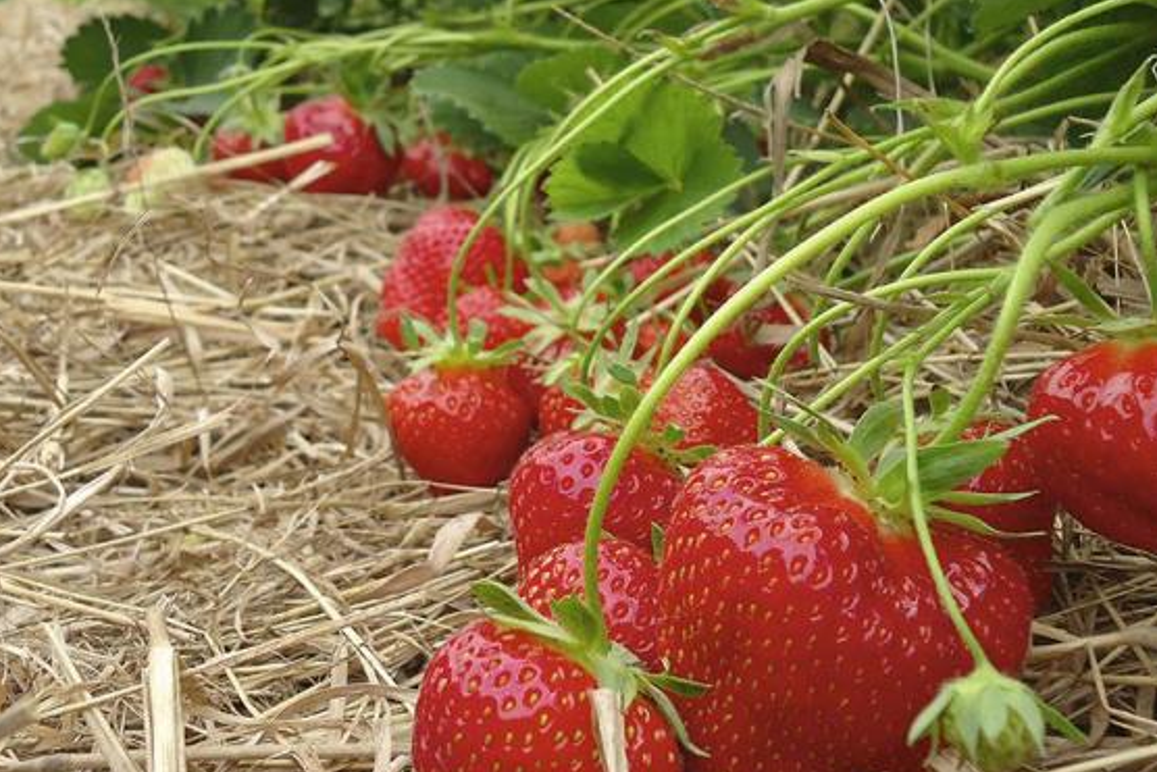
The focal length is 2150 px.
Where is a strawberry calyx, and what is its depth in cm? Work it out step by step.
Location: (893, 469)
Endpoints: (781, 425), (1031, 494)
Size in pixels = sqrt((1031 - 781)**2 + (494 - 425)**2) = 259 px
True size ~ 3.6 cm
Depth = focal length * true size / size in pixels = 2150 * 3.6 / 259 = 29.9 cm
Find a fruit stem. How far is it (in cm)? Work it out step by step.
Location: (929, 533)
Endpoints: (906, 369), (979, 668)
Size in pixels = sqrt((979 - 906)**2 + (668 - 369)**2) = 308 px
True size ~ 4.0 cm
Depth = focal length * true size / size in pixels = 2150 * 4.0 / 308 = 27.9 cm
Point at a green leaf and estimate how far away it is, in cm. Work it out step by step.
Location: (650, 167)
Endpoints: (550, 200), (725, 142)
Size in pixels = sqrt((725 - 550)**2 + (200 - 142)**2) = 184 px
True size ~ 3.9 cm
Depth = focal length * true size / size in pixels = 2150 * 3.9 / 184 = 45.6 cm
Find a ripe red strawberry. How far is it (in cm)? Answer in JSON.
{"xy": [816, 631], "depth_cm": 28.8}
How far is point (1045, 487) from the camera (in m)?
0.326
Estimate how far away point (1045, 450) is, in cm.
32.0
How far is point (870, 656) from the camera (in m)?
0.287
